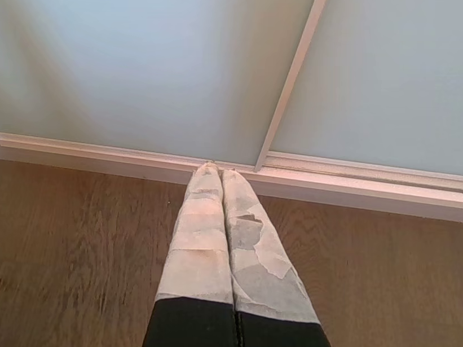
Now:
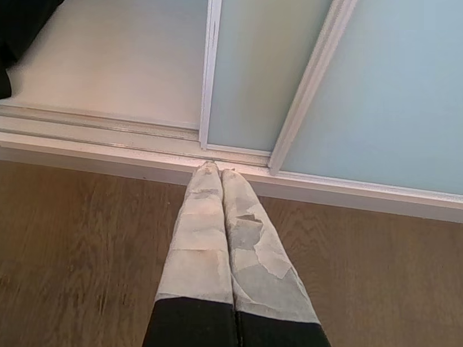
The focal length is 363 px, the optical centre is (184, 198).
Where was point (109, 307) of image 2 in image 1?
[109, 306]
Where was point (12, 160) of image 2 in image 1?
[12, 159]
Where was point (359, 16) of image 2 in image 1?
[359, 15]
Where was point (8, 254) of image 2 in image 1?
[8, 254]
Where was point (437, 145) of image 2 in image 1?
[437, 144]
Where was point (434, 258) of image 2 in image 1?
[434, 257]
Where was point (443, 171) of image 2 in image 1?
[444, 170]
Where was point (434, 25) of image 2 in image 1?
[435, 23]
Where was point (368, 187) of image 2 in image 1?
[368, 186]
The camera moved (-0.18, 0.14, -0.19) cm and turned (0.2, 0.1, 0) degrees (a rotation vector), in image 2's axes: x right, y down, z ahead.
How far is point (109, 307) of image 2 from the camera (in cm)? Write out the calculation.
Same point in image 1: (109, 306)
Lens distortion: small
With the camera's turn undone = (109, 306) rotated by (-0.2, -0.1, 0) degrees = (108, 307)
Parallax in x = 108 - 109 = -1 px, too small to triangulate
Depth ≈ 69.8 cm
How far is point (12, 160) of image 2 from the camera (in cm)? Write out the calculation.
Same point in image 1: (12, 159)
Lens distortion: small
With the camera's turn undone = (12, 159) rotated by (-0.2, -0.1, 0) degrees = (11, 160)
Parallax in x = 11 - 12 = -1 px, too small to triangulate
Depth ≈ 82.9 cm
